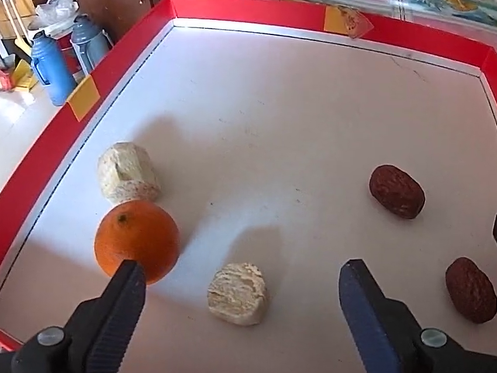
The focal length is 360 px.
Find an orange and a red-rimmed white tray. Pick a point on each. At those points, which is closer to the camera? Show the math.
Orange: pixel (138, 229), depth ≈ 12.1 cm
Red-rimmed white tray: pixel (265, 118), depth ≈ 19.6 cm
Compare the depths: 12.1 < 19.6
Closer: orange
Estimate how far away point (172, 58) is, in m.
0.239
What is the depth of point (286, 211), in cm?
15.7
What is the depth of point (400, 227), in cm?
14.8
